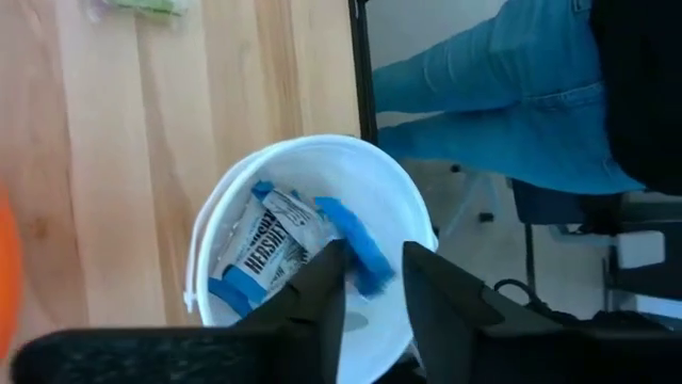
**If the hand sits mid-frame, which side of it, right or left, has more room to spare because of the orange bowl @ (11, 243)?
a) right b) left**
a

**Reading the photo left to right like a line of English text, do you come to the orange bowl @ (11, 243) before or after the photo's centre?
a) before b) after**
a

